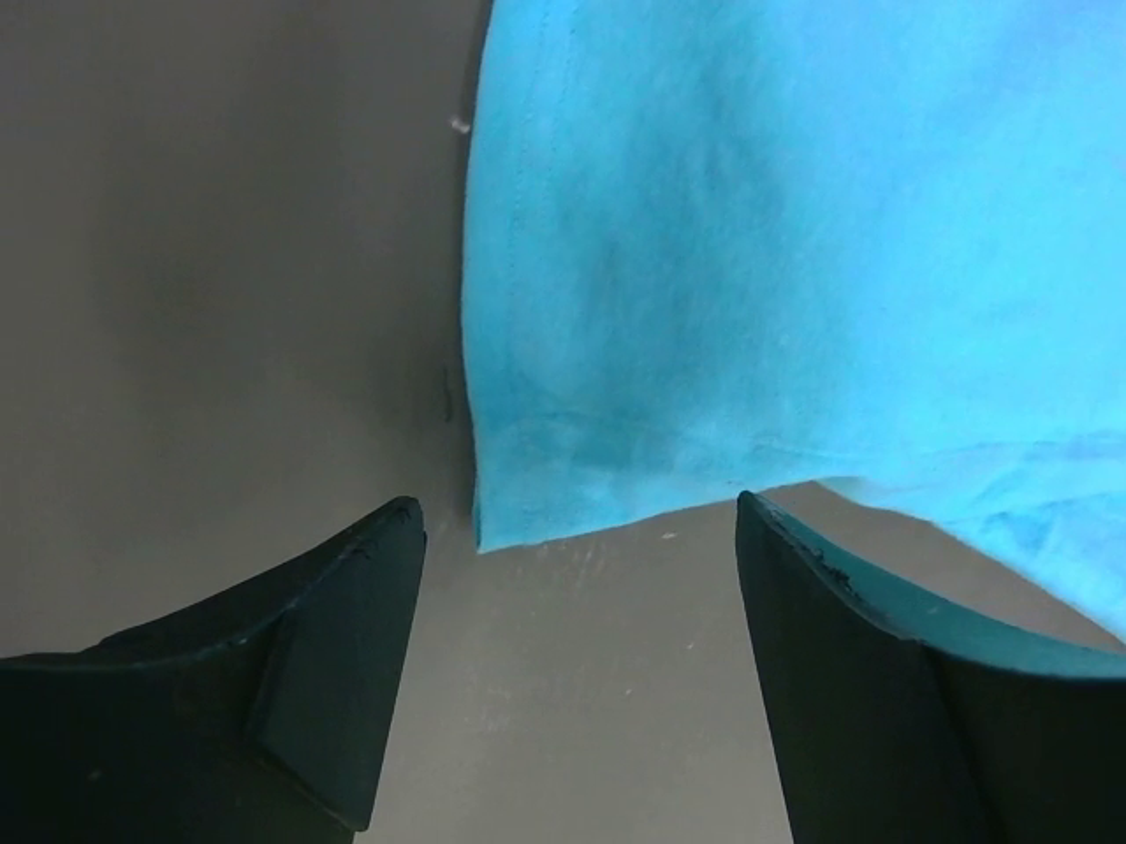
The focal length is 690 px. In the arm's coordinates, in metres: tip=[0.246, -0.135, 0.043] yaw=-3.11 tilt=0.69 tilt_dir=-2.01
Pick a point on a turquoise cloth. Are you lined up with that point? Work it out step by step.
Turquoise cloth: pixel (787, 241)
Where the gripper would land if it went straight down: (543, 475)
Error right in the image ≈ 0.056 m
Error up in the image ≈ 0.056 m
Image right, in the arm's axes = (cos(yaw), sin(yaw)) = (cos(-3.11), sin(-3.11)) = (-1.000, -0.032)
Image up, in the arm's axes = (-sin(yaw), cos(yaw)) = (0.032, -1.000)
Move = error right × image right + error up × image up = 0.056 × (-1.000, -0.032) + 0.056 × (0.032, -1.000) = (-0.054, -0.058) m
Target = tip + move = (0.246, -0.135) + (-0.054, -0.058) = (0.192, -0.193) m
Length of the move = √((-0.054)² + (-0.058)²) = 0.079 m
Lined up (within 0.02 m)? 0.079 ≥ 0.02, so no
